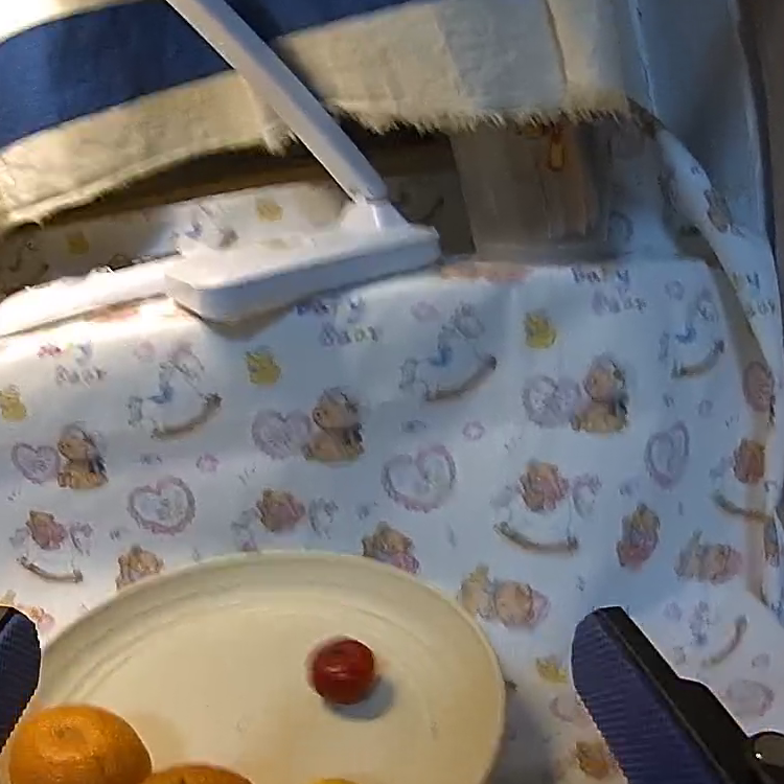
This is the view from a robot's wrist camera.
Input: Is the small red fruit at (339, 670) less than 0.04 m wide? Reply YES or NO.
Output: YES
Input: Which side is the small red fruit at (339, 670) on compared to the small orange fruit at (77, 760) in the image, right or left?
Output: right
